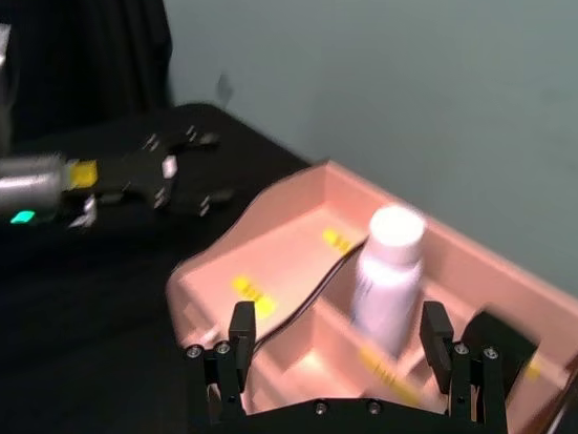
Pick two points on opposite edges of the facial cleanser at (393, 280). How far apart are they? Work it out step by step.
Physical size ≈ 4.2 cm
Endpoints: (356, 276), (420, 284)
Size in the image = √((420 - 356)² + (284 - 276)²) = 64 px
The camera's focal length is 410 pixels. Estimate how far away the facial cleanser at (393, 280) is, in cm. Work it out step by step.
Distance = focal length × physical size / size in the image = 410 × 4.2 / 64 = 26.9 cm
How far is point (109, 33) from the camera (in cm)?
88.9
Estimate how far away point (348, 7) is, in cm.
54.4
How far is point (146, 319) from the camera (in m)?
0.416
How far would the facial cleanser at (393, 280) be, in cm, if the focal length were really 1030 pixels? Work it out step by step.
Distance = focal length × physical size / size in the image = 1030 × 4.2 / 64 = 67.6 cm
